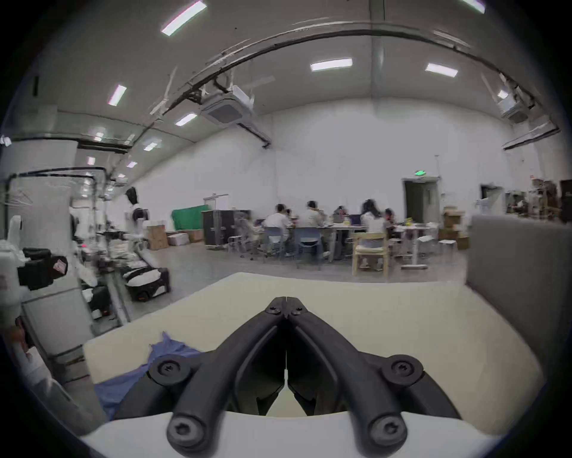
depth reading for the point at (286, 231): 357 cm
additional distance the point at (188, 216) beyond the point at (348, 255): 418 cm
measured distance the point at (286, 231) to the point at (237, 90): 319 cm
straight-line distance the point at (422, 172) to the point at (242, 205): 725 cm
far object the point at (242, 205) vs the point at (237, 90): the point at (242, 205)
